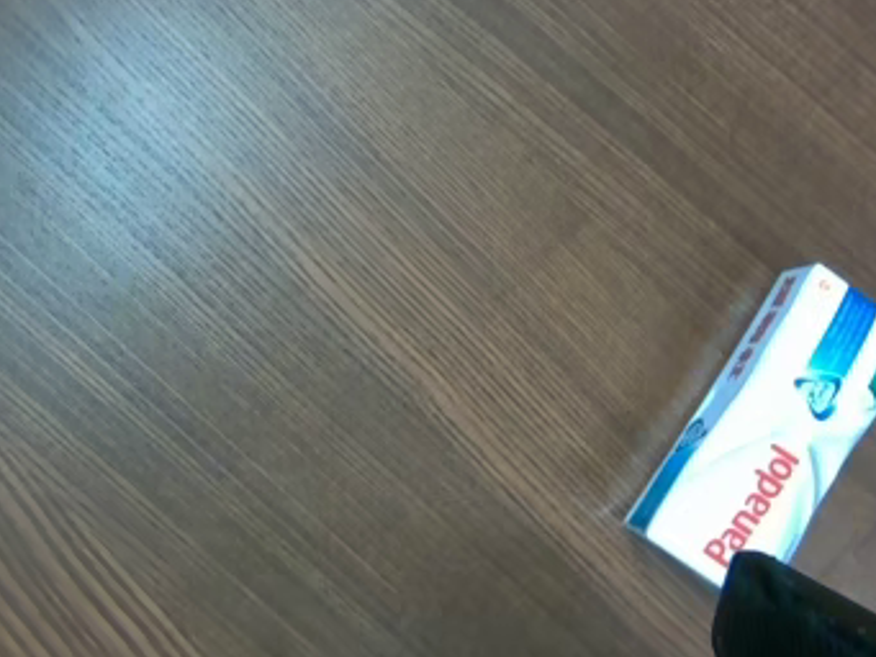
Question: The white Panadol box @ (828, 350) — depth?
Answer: Looks like 30.0 centimetres.

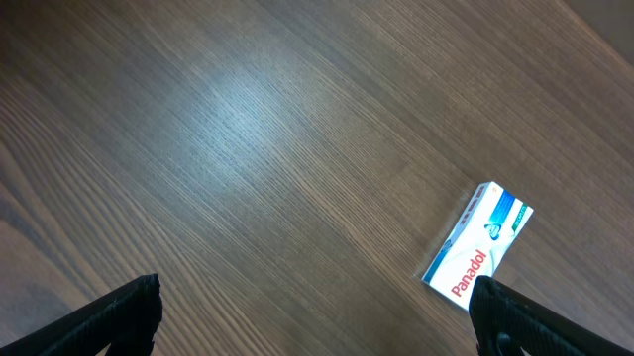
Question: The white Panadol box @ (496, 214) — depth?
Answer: Looks like 31.0 centimetres.

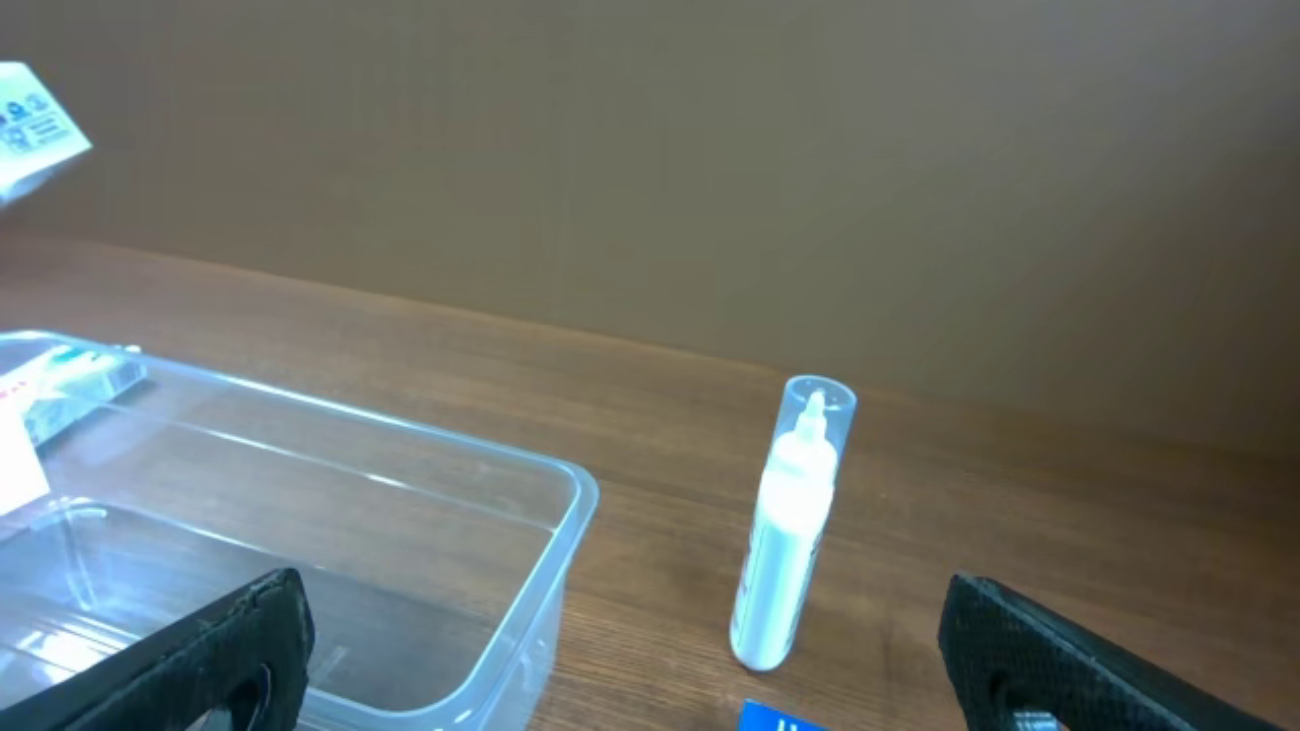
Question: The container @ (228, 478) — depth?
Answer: Looks like 38.9 centimetres.

